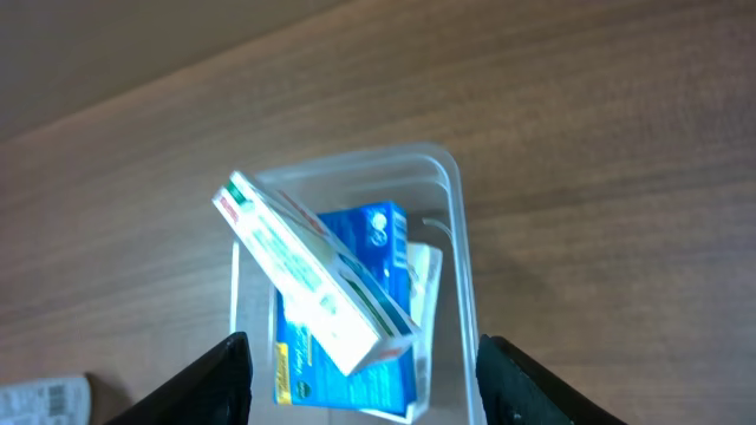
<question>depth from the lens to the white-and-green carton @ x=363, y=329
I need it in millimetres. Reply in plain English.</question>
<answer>The white-and-green carton is at a depth of 157mm.</answer>
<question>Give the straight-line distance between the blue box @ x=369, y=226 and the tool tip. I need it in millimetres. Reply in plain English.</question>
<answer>From the end effector fingertips to the blue box it is 129mm.</answer>
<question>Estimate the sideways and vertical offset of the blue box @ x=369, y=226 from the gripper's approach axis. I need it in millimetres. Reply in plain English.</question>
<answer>Aligning the claw with the blue box @ x=369, y=226 in the tool frame takes 4mm to the left and 29mm down.</answer>
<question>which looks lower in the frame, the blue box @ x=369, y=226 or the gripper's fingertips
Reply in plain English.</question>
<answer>The gripper's fingertips are lower in the frame.</answer>
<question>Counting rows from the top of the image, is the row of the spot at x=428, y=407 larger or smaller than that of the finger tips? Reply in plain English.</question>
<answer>The row number is larger for the spot at x=428, y=407.</answer>
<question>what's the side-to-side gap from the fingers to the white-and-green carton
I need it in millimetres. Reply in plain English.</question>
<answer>The sideways correction needed to align the end effector with the white-and-green carton is 5mm to the left.</answer>
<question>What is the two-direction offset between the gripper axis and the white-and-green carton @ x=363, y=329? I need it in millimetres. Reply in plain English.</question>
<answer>The sideways and vertical offset from the gripper's axis to the white-and-green carton @ x=363, y=329 is 5mm to the left and 39mm down.</answer>
